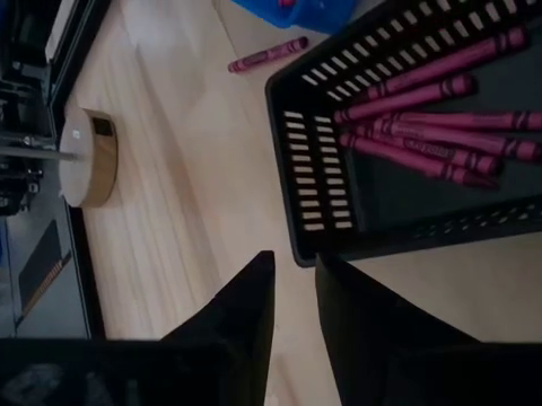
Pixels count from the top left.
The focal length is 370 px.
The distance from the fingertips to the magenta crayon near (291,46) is 212 mm.
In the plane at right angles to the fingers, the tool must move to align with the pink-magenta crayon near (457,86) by 88 mm to the right and 50 mm up.
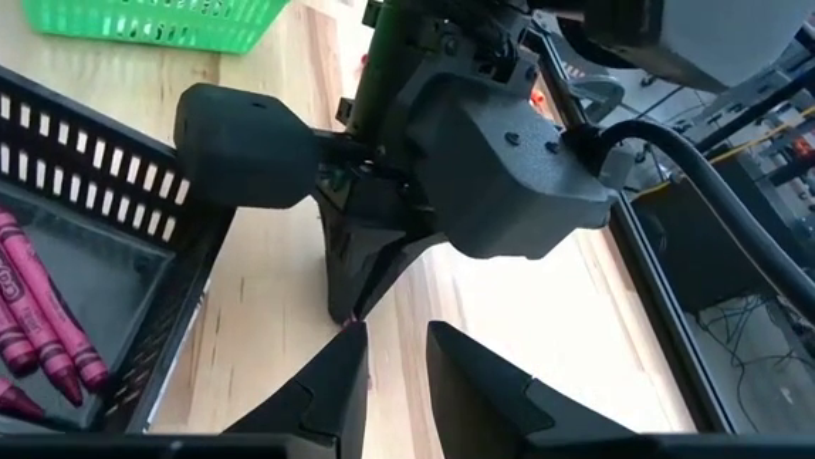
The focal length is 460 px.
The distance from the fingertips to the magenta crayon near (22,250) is 164 mm.
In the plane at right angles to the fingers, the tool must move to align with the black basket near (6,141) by 151 mm to the left and 36 mm up.
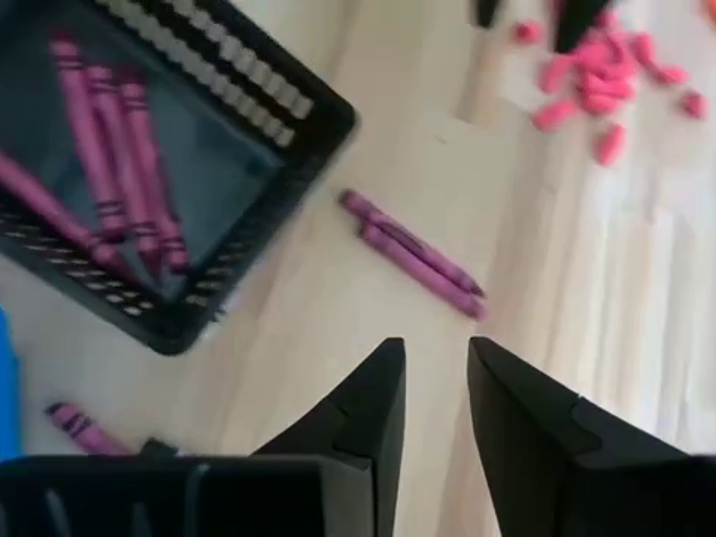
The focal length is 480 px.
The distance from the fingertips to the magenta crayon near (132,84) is 182 mm.
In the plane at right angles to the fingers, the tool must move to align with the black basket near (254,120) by 75 mm to the left and 44 mm up.
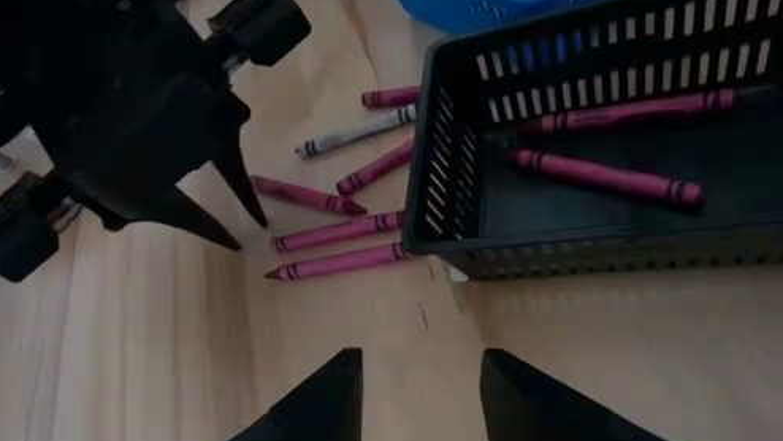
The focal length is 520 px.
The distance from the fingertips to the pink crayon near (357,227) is 169 mm.
